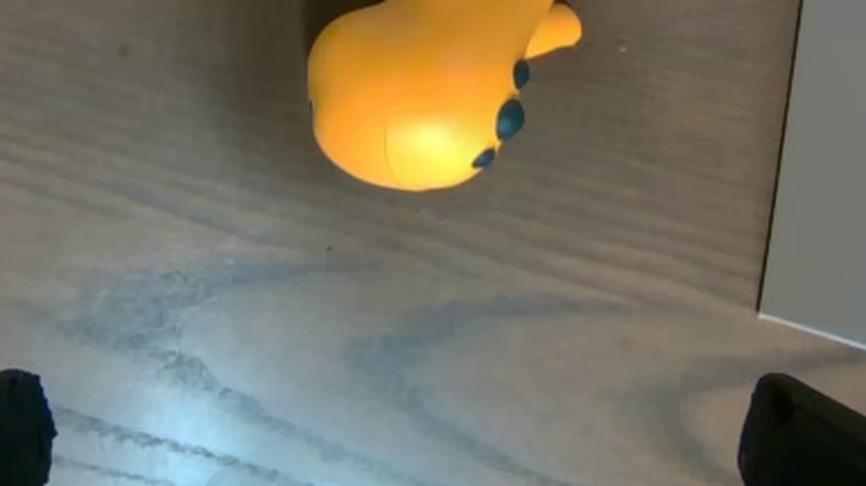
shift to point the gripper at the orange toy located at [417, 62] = Right 0.4 inches, then up 0.0 inches.
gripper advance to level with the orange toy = 5.3 inches.
